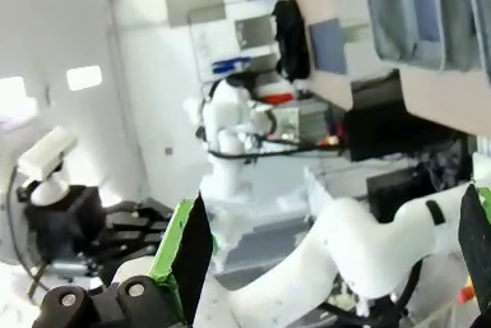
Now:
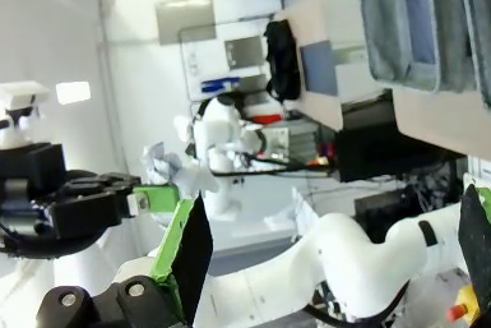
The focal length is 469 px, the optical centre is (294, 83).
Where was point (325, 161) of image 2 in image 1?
[336, 141]
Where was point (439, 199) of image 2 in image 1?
[451, 177]
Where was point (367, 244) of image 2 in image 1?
[375, 225]
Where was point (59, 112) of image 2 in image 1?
[70, 100]
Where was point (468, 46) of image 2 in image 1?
[473, 24]
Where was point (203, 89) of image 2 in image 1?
[214, 70]
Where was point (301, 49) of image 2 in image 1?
[310, 27]
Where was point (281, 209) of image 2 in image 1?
[293, 190]
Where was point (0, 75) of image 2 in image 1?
[9, 64]
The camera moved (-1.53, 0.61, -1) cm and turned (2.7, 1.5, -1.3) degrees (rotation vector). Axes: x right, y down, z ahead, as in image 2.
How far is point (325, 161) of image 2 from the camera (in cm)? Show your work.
In image 1: (336, 141)
Lens distortion: small
With the camera's turn undone = (336, 141) rotated by (-2.7, -1.5, 1.3) degrees = (322, 164)
Shift in x = 322 - 325 = -3 px, too small to triangulate
Depth by eye ~ 201.5 cm
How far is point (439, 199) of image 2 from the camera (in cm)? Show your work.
In image 1: (451, 177)
Lens distortion: too large to triangulate
Depth by eye ~ 265.0 cm
